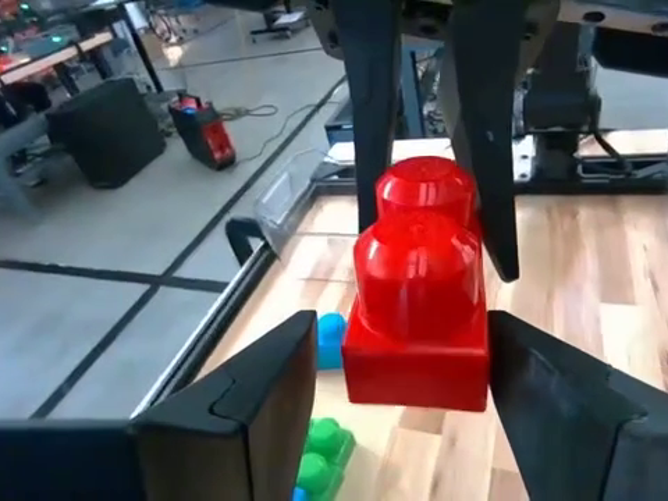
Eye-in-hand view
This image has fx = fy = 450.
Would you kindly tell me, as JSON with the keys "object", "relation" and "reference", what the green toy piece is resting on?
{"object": "green toy piece", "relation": "on", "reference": "wooden work surface"}
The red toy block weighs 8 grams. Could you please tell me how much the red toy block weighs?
8 grams
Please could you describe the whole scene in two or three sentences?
Dark gripper fingers reach in from the top and bottom of the view around a shiny red toy block, with green and blue toy pieces on the wooden tabletop below. To the left is a grey floor with dark lines, where a black box-like object and a red and black item stand. More equipment and cables can be seen in the background.
Find the distance between the red two-stud block located at (418, 285) and the camera.
9 centimeters
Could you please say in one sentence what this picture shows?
A red toy block with rounded studs is held up between dark gripper fingers above a light wooden work surface.
Which of point (134, 237) and point (422, 105) is at the greater distance from the camera?
point (134, 237)
